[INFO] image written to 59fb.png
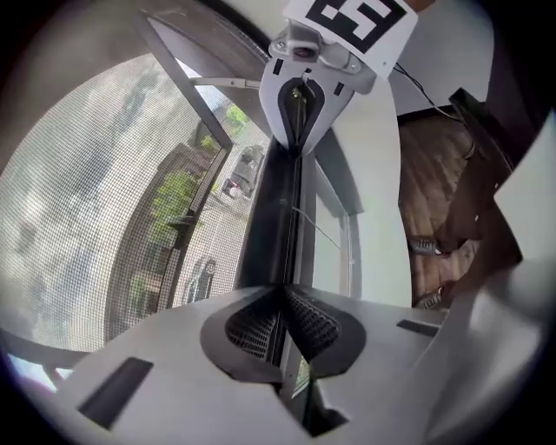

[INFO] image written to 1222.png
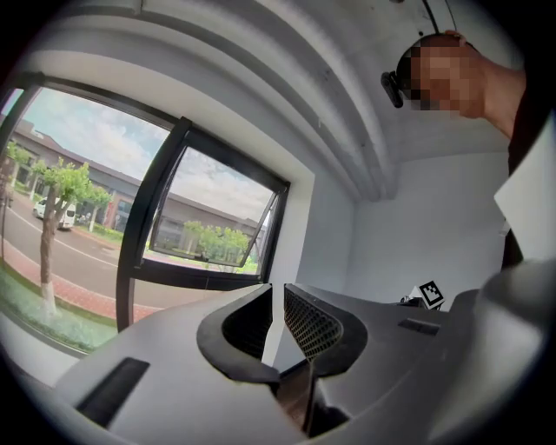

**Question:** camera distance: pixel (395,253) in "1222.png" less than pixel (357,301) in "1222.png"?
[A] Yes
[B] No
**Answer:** B

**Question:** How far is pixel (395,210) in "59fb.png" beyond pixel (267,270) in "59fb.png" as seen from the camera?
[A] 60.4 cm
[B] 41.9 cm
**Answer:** A

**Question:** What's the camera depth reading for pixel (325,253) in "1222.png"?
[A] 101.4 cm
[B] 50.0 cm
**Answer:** A

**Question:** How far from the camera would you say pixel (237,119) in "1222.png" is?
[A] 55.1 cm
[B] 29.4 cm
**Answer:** A

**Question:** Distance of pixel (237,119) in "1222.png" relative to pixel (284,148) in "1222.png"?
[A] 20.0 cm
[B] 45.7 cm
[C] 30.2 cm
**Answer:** C

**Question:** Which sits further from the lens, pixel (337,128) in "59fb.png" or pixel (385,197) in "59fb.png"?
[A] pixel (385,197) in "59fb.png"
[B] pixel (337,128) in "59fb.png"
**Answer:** A

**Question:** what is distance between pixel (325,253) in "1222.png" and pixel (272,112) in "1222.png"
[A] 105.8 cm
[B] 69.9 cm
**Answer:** A

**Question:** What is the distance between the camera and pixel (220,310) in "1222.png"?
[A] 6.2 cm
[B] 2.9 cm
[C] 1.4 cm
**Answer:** A

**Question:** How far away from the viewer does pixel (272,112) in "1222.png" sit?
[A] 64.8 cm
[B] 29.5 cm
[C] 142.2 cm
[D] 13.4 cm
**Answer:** A

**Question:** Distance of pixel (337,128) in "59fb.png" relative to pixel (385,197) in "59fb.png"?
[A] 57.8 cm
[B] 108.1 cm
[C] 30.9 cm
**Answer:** A

